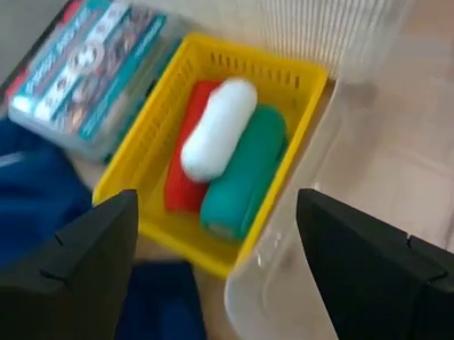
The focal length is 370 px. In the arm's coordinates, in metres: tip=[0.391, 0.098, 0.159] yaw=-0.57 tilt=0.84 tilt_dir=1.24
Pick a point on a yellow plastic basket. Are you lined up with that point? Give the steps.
Yellow plastic basket: pixel (159, 228)
Spot straight below the gripper: (265, 270)
Error right in the image ≈ -0.068 m
Error up in the image ≈ 0.026 m
Image right, in the arm's axes = (cos(yaw), sin(yaw)) = (cos(-0.57), sin(-0.57)) = (0.842, -0.540)
Image up, in the arm's axes = (-sin(yaw), cos(yaw)) = (0.540, 0.842)
Move = error right × image right + error up × image up = -0.068 × (0.842, -0.540) + 0.026 × (0.540, 0.842) = (-0.043, 0.059) m
Goal = tip + move = (0.391, 0.098) + (-0.043, 0.059) = (0.348, 0.157) m
Length of the move = √((-0.043)² + 0.059²) = 0.073 m
Lined up (within 0.02 m)? 0.073 ≥ 0.02, so no
